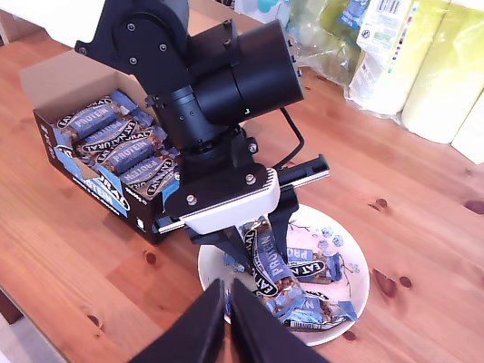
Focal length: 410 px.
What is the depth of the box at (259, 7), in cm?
82.0
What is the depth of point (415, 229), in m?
0.563
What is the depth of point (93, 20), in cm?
26.4
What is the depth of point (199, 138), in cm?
32.3
